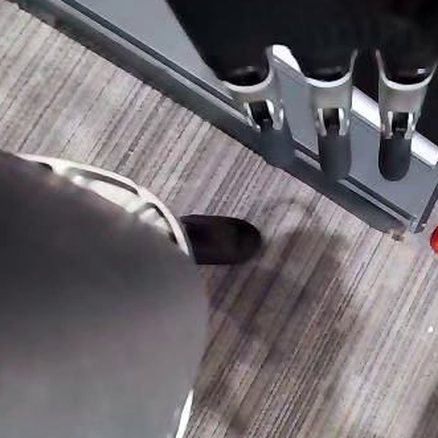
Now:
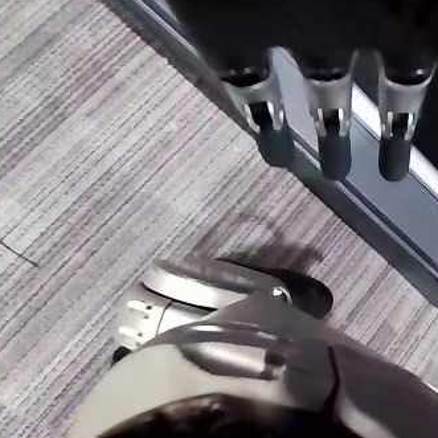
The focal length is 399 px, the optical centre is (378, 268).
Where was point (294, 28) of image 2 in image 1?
on the gripper
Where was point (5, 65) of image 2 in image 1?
out of view
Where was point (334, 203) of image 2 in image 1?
[233, 131]
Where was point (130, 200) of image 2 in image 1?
hidden
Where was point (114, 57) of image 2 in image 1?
out of view
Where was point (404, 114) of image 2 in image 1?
on the gripper
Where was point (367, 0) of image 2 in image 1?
on the gripper
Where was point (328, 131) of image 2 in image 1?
on the gripper
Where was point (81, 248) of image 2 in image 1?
out of view
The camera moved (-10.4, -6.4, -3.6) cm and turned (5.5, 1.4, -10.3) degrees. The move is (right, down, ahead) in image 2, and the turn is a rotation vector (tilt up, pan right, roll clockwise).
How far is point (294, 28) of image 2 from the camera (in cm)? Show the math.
Match in image 1: it moves with the camera, so can't triangulate
Estimated depth ≈ 8.5 cm
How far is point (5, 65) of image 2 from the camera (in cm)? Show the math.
Match in image 1: out of view, so can't triangulate
Estimated depth ≈ 46.7 cm
